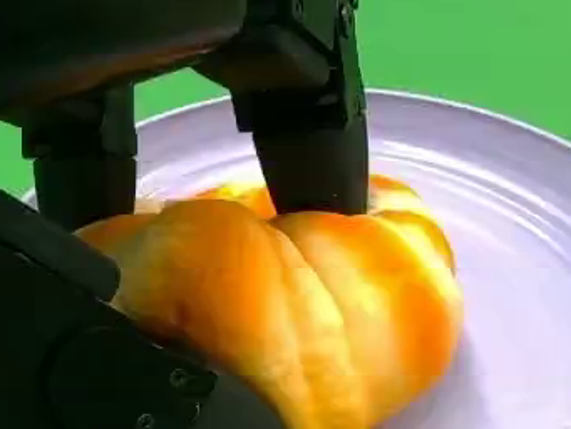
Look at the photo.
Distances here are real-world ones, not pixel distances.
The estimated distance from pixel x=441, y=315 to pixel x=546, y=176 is 4 inches.
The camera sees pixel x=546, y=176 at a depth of 9 inches.
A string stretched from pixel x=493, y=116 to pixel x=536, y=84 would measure 3 inches.
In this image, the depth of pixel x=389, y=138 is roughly 10 inches.
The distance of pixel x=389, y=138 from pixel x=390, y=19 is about 6 inches.
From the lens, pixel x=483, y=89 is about 12 inches away.
